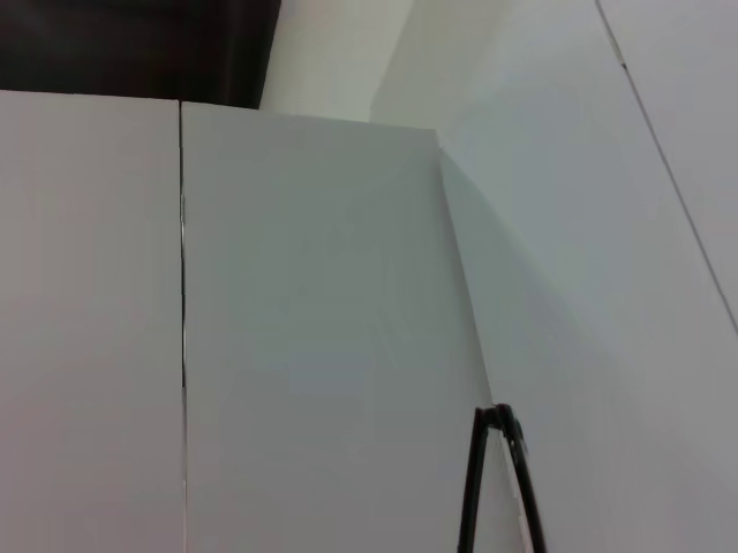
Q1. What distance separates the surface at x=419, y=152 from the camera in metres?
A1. 1.147m from the camera.

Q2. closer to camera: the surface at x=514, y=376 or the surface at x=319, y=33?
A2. The surface at x=514, y=376, I think.

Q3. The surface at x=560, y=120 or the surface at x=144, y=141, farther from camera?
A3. The farther one is the surface at x=144, y=141.

